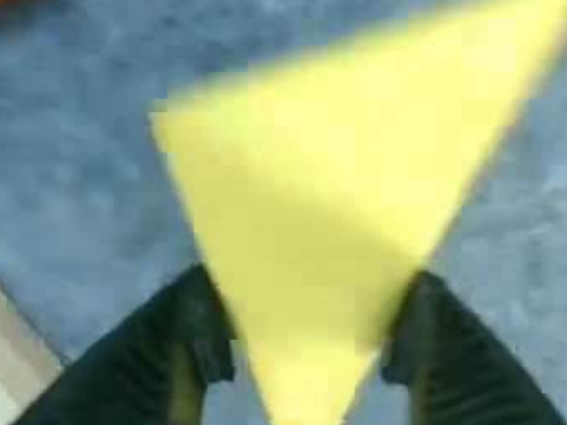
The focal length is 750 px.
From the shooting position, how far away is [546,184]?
0.514 feet

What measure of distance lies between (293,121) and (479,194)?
0.047m

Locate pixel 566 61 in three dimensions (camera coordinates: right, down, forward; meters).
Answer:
(0.055, -0.029, 0.142)

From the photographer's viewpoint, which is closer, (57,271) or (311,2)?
(311,2)

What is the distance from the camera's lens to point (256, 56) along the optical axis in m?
0.145

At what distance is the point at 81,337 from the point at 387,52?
101 mm

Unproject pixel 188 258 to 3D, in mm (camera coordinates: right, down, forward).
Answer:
(-21, 10, 170)

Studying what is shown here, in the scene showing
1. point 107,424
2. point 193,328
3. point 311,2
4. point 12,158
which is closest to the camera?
point 107,424

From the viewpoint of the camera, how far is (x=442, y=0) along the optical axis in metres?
0.136

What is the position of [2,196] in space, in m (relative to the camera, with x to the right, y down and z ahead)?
(-0.060, -0.004, 0.165)

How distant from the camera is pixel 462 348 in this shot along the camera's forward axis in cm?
10.9

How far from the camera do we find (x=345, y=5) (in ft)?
0.456

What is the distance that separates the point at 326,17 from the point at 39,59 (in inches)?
2.24

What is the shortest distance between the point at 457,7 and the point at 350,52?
0.022 metres

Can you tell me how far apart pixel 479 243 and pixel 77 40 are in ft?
0.308

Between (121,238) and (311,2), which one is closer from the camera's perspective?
(311,2)

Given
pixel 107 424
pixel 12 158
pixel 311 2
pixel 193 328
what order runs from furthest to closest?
pixel 12 158
pixel 311 2
pixel 193 328
pixel 107 424

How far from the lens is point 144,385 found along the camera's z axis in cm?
10.0

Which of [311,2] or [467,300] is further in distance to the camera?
[467,300]

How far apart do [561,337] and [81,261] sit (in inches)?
4.40

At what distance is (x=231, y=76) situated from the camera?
5.80 inches

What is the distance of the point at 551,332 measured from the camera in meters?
0.176

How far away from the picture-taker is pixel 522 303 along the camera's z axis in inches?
6.80
